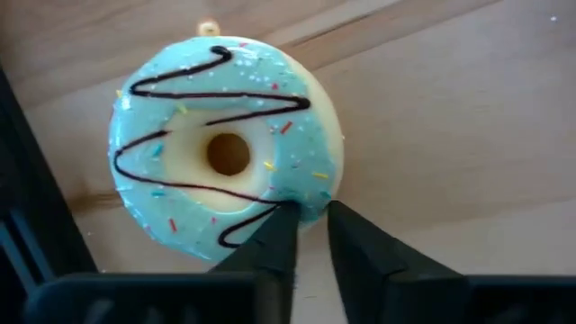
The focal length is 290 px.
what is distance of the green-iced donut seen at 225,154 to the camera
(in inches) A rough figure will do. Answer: About 5 in.
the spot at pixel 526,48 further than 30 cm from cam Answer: no
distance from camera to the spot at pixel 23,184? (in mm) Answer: The spot at pixel 23,184 sits about 145 mm away.
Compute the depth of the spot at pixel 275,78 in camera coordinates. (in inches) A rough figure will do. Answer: Around 4 in.
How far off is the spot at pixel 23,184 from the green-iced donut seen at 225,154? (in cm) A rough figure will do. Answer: 11 cm
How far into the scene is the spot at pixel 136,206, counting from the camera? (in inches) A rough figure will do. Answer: It's about 4 in away.
